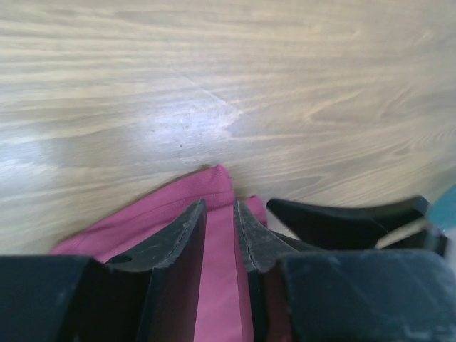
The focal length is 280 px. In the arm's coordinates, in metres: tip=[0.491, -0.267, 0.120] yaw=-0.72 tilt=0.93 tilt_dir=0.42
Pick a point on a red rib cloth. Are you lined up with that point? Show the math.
Red rib cloth: pixel (138, 221)
Going straight down, the gripper lands at: (165, 187)
Offset right in the image ≈ -0.023 m
Offset up in the image ≈ -0.027 m
Image right, in the arm's axes = (cos(yaw), sin(yaw)) = (cos(-0.72), sin(-0.72)) = (0.752, -0.659)
Image up, in the arm's axes = (-sin(yaw), cos(yaw)) = (0.659, 0.752)
Move = offset right * image right + offset up * image up = -0.023 * (0.752, -0.659) + (-0.027) * (0.659, 0.752) = (-0.035, -0.005) m
Goal = tip + move = (0.491, -0.267) + (-0.035, -0.005) = (0.456, -0.272) m
Distance to move = sqrt((-0.035)^2 + (-0.005)^2) = 0.035 m
Lined up (within 0.02 m)? 0.035 >= 0.02, so no
